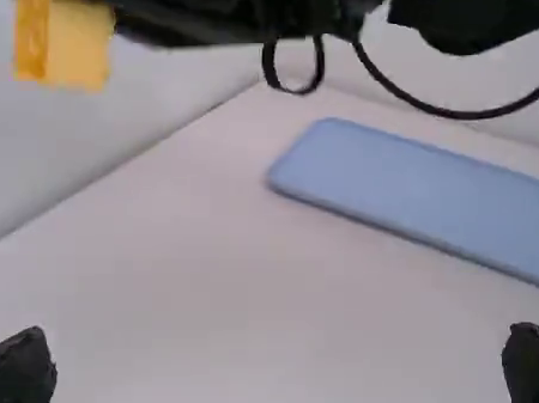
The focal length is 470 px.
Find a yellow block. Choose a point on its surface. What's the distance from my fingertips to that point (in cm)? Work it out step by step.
Where the fingertips would meet: at (279, 350), depth ≈ 9.5 cm
Yellow block: at (64, 32), depth ≈ 15.0 cm
Forward = object depth − fingertip depth = 15.0 − 9.5 = 5.5 cm
Right of the fingertips ≈ -6.9 cm
Down from the fingertips ≈ -8.3 cm
Distance = √(forward² + right² + down²) = √(5.5² + (-6.9)² + (-8.3)²) = 12.1 cm
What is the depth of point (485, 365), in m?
0.41
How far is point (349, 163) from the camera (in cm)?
68.2
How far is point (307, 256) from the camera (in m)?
0.50
